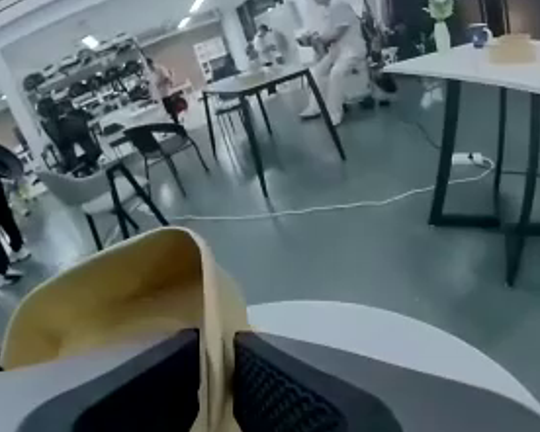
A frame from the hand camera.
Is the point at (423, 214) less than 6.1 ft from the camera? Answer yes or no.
yes
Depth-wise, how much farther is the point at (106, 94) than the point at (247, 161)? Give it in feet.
4.3 ft
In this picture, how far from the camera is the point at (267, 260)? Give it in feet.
4.8 ft
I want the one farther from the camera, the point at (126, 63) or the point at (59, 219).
the point at (126, 63)
